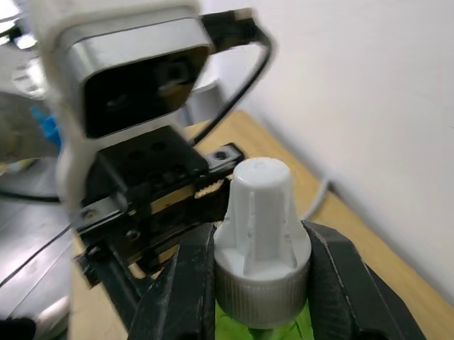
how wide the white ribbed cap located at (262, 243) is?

24 millimeters or so.

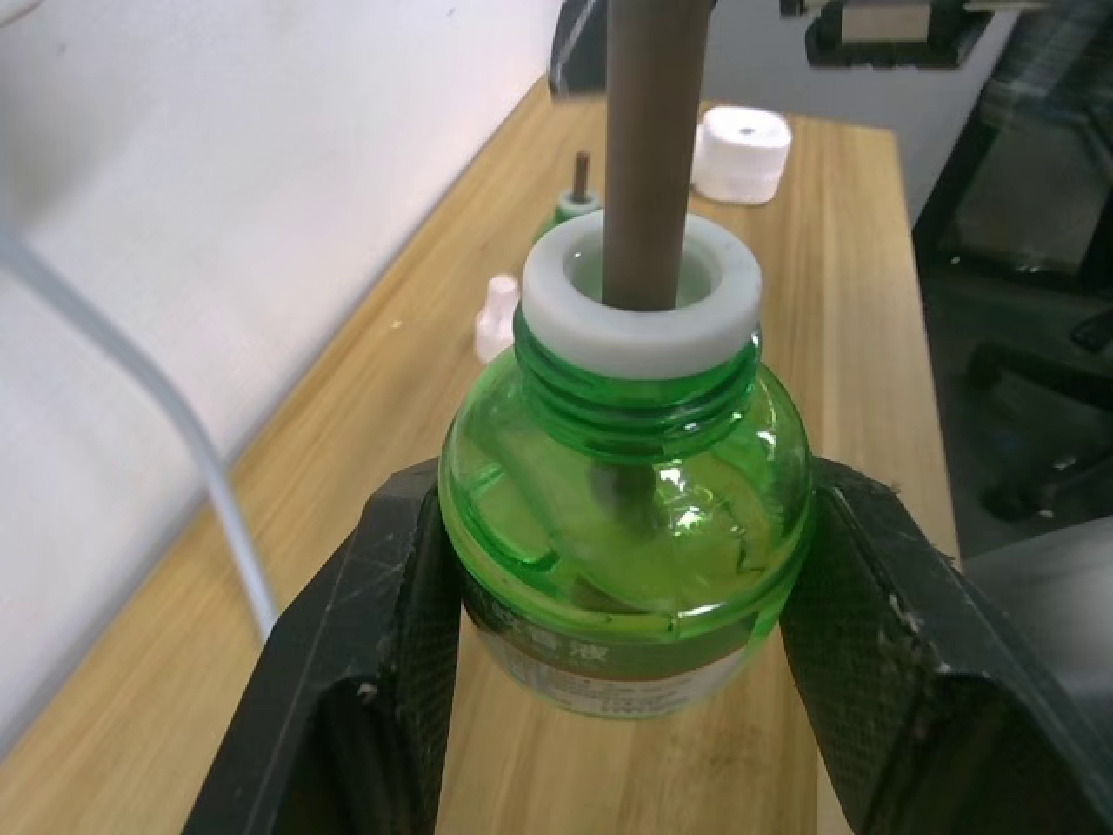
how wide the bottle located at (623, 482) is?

41 millimeters or so.

